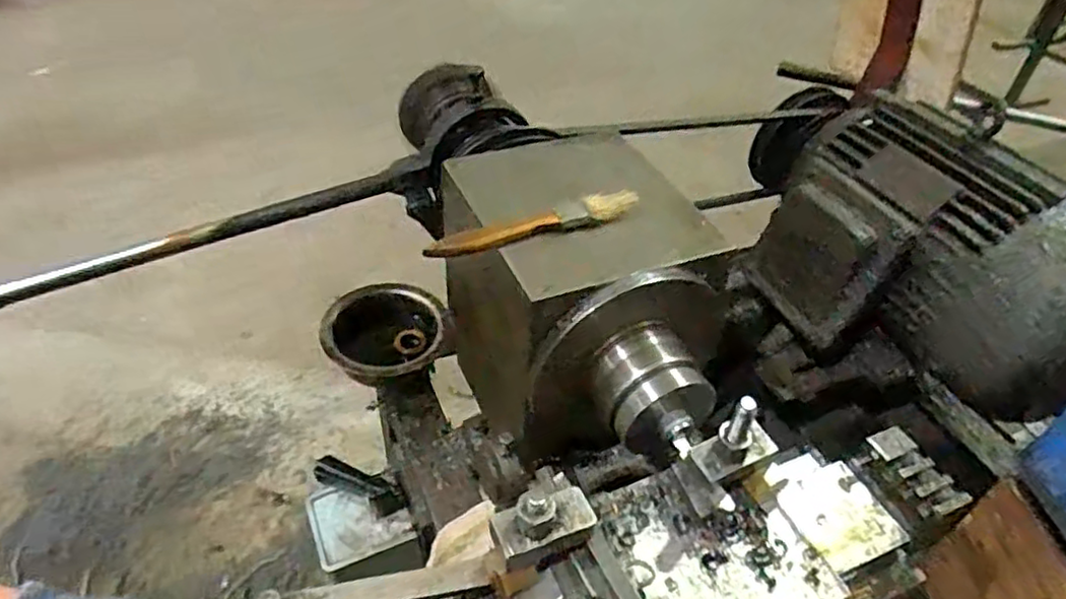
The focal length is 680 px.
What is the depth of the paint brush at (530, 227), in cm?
45.1
